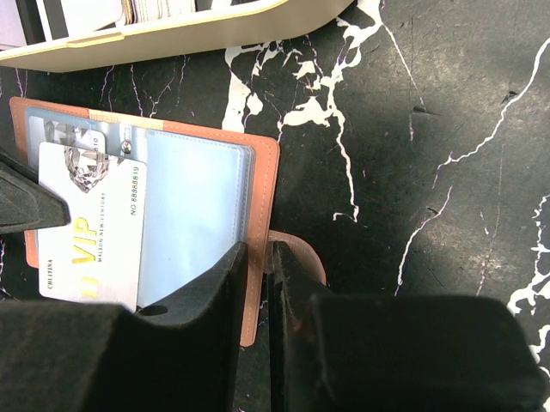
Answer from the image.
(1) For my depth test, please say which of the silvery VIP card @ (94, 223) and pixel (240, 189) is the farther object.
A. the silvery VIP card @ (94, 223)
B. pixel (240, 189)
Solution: A.
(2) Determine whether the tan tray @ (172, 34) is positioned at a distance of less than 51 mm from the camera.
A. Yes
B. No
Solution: B.
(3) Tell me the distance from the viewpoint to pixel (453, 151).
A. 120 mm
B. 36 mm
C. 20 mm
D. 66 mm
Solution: A.
